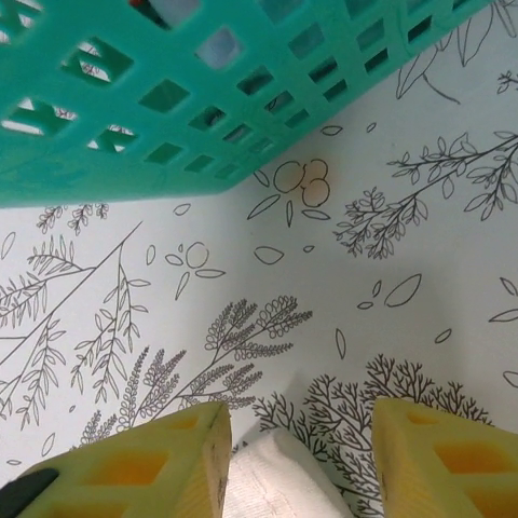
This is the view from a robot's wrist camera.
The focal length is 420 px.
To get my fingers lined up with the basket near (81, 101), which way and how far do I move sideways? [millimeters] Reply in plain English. Measured sideways from the fingers, the position of the basket near (81, 101) is 32 mm to the left.
